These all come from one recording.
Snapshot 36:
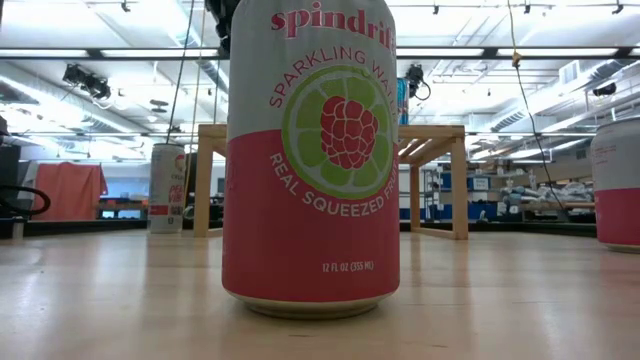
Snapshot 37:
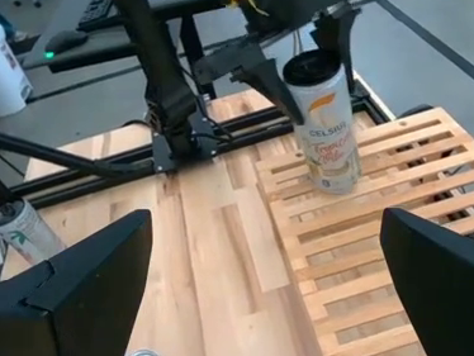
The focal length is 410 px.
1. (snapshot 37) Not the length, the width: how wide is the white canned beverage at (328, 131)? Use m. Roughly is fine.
0.06
